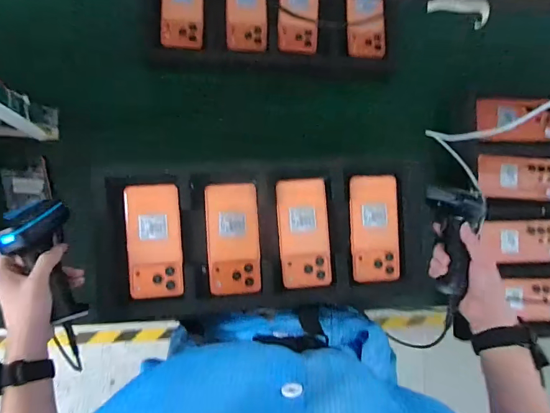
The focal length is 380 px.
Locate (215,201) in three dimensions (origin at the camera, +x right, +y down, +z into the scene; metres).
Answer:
(-0.089, -0.007, 0.559)

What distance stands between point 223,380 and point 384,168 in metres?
0.40

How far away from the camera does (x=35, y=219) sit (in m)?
0.48

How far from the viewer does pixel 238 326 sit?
52.4 cm

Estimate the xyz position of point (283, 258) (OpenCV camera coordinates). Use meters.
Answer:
(0.012, 0.079, 0.572)

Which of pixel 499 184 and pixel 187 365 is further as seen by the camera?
pixel 499 184

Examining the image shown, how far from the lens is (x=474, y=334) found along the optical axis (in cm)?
51.9

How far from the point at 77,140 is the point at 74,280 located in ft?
0.96

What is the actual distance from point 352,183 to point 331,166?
1.70 inches

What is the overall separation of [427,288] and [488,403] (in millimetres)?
164

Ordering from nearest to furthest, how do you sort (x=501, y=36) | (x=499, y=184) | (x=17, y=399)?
(x=17, y=399) < (x=501, y=36) < (x=499, y=184)

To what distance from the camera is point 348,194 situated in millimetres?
588

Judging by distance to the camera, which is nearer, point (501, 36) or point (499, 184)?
point (501, 36)

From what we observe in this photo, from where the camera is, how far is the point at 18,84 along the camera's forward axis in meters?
0.63

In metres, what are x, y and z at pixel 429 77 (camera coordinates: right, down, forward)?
(0.310, -0.258, 0.755)

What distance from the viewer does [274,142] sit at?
0.67m

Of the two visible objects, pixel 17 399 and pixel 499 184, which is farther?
pixel 499 184

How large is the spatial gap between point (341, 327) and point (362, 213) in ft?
0.57

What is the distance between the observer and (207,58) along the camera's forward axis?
699mm

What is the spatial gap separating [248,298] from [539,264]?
1.875 feet

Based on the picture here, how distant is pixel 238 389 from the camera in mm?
360

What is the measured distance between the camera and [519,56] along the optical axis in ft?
2.13

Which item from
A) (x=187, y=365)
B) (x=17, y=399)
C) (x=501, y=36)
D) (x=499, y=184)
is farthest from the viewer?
(x=499, y=184)
